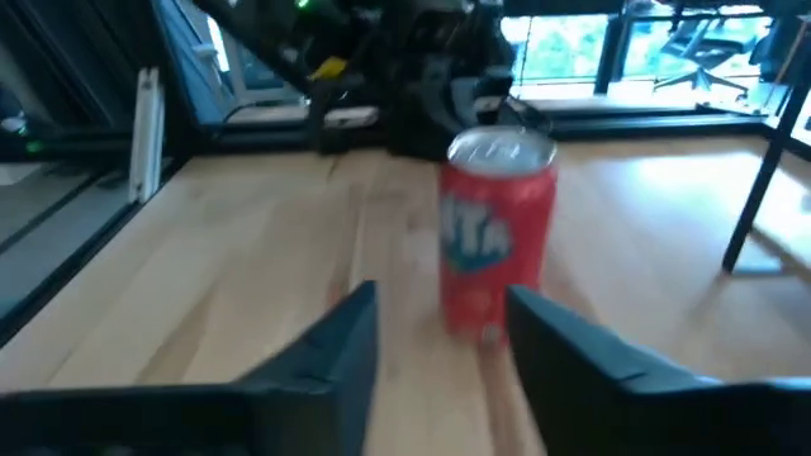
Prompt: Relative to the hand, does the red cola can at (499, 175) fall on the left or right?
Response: right

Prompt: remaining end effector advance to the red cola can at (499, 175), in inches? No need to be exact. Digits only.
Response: 4

